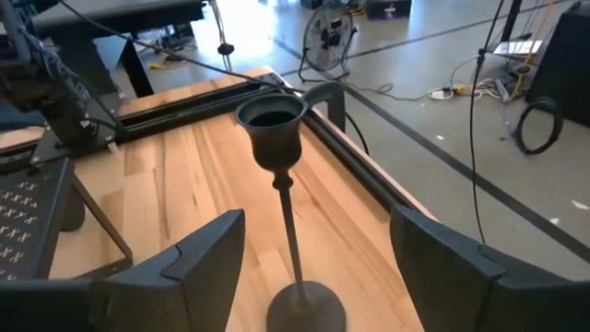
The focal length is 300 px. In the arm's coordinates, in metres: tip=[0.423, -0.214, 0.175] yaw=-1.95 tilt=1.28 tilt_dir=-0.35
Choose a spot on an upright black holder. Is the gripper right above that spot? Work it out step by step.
Upright black holder: at (280, 175)
Where the gripper would land: below the image
Gap right in the image ≈ -0.019 m
Gap up in the image ≈ 0.044 m
Image right, in the arm's axes = (cos(yaw), sin(yaw)) = (cos(-1.95), sin(-1.95)) = (-0.370, -0.929)
Image up, in the arm's axes = (-sin(yaw), cos(yaw)) = (0.929, -0.370)
Move = gap right × image right + gap up × image up = -0.019 × (-0.370, -0.929) + 0.044 × (0.929, -0.370) = (0.048, 0.001) m
New position = tip + move = (0.423, -0.214) + (0.048, 0.001) = (0.471, -0.213) m
Distance to move = √(0.048² + 0.001²) = 0.048 m
Lined up (within 0.02 m)? 0.048 ≥ 0.02, so no
